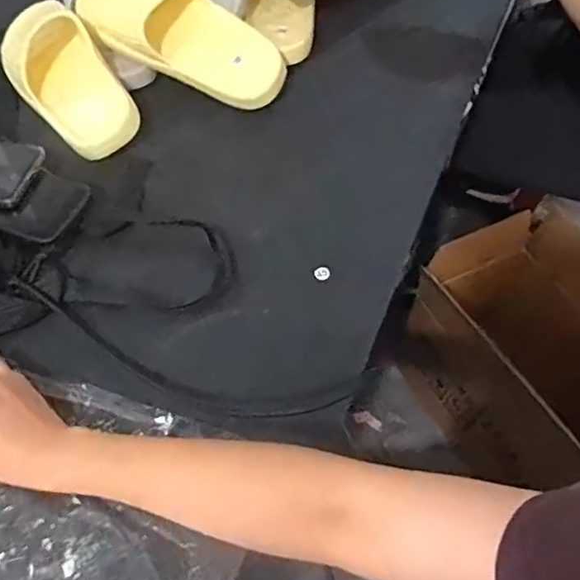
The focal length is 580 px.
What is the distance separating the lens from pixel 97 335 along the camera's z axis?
501mm

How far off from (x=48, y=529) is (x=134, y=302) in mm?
198

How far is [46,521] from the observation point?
1.379 feet

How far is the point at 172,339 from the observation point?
0.51m

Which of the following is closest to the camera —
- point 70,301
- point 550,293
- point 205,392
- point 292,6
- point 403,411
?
point 205,392

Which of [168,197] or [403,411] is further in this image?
[403,411]

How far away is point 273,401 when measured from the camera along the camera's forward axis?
18.34 inches

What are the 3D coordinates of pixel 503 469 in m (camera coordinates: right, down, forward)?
(0.397, 0.336, 1.109)

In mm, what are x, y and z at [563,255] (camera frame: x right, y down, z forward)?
(510, -64, 1117)

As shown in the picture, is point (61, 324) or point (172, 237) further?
point (172, 237)

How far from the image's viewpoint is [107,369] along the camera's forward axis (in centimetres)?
48.3

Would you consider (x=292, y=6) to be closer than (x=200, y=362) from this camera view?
No

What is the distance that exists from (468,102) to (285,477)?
0.50 m

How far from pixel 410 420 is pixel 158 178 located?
898 mm

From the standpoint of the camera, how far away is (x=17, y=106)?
67.9cm

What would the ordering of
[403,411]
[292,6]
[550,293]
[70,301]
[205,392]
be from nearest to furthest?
[205,392] < [70,301] < [292,6] < [550,293] < [403,411]

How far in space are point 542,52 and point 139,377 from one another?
0.93m

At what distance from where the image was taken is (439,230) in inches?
59.83

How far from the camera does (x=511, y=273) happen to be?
122.3 centimetres

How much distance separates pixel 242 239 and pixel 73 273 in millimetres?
162

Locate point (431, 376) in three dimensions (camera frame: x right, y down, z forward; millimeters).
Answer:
(287, 176, 1204)

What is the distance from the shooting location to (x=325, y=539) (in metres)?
0.37

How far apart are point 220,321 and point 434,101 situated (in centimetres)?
37.2
